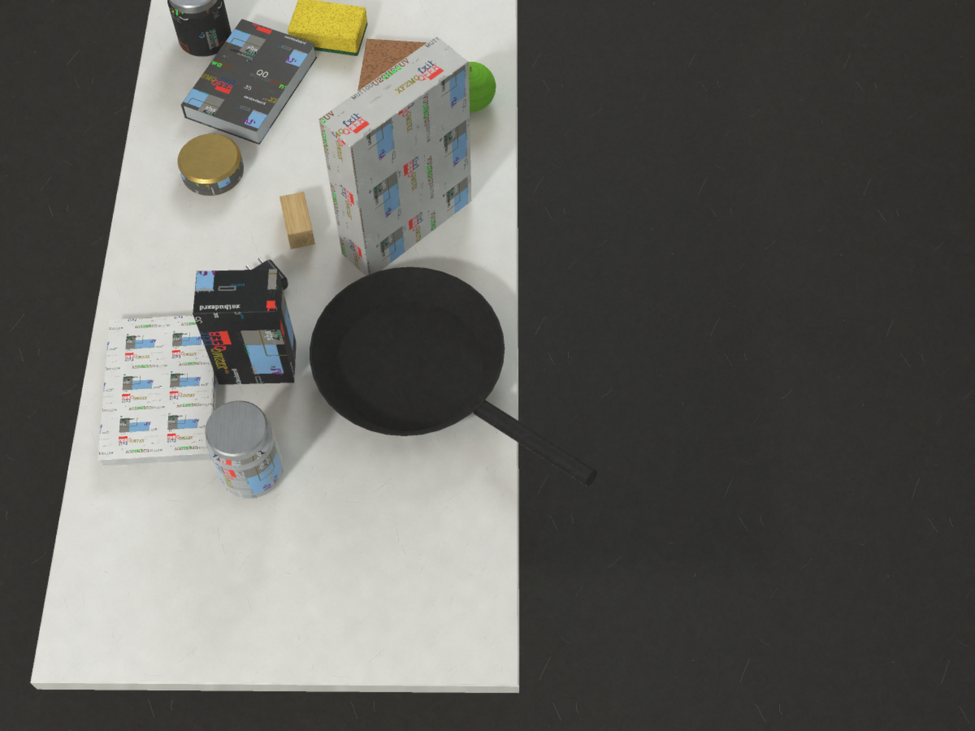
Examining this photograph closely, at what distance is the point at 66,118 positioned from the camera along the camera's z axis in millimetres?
2659

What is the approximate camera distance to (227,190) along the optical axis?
1.811 meters

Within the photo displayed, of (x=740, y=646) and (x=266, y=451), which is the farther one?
(x=740, y=646)

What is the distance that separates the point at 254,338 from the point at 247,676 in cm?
38.8

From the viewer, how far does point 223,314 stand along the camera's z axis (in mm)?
1526

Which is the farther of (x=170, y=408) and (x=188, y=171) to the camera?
(x=188, y=171)

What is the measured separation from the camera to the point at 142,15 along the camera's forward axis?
9.162 ft

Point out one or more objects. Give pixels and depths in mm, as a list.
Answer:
- pan (418, 359): 1684 mm
- can (210, 164): 1796 mm

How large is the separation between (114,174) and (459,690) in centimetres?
148.2

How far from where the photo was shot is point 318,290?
5.707 ft

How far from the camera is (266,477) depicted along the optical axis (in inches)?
61.44

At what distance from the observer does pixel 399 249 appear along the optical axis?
5.748 feet

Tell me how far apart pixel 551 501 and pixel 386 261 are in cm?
66.9

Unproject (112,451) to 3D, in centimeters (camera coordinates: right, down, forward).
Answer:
(-44.9, 10.3, 160.3)

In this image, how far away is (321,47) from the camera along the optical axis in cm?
193.1

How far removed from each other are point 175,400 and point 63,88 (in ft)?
4.282

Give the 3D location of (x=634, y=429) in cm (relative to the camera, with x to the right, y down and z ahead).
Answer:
(25.5, 11.0, 232.0)

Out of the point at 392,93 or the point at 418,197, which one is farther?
the point at 418,197
